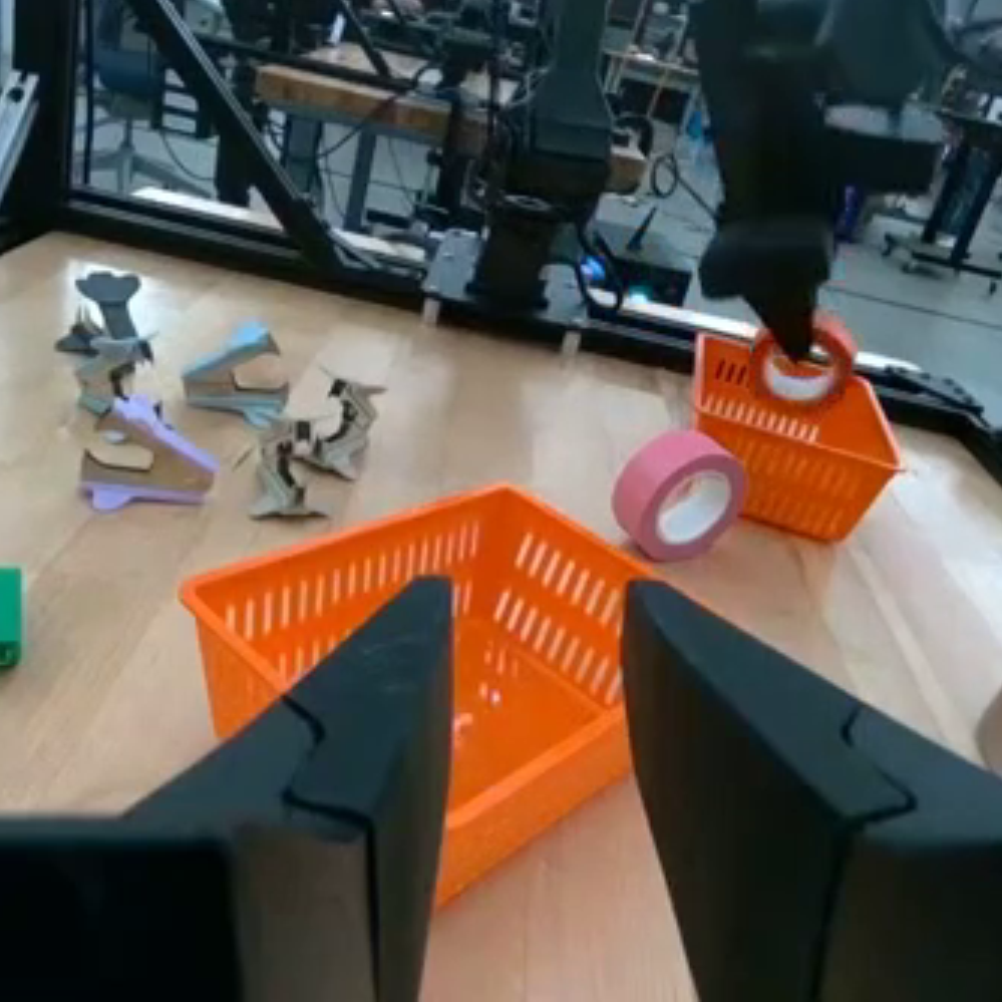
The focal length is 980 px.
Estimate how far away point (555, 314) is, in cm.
72.4
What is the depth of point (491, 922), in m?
0.268
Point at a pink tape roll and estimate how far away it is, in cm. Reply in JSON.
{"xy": [684, 476], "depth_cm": 45.0}
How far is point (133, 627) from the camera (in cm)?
34.8
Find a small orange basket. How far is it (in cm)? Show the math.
Location: (816, 455)
Opposite edges: (697, 415), (892, 477)
Size in the image = √((892 − 697)² + (477 − 415)²) = 205 px
Real size ≈ 10.6 cm
Depth = focal length × real size ÷ size in the image = 980 × 10.6 ÷ 205 = 50.7 cm
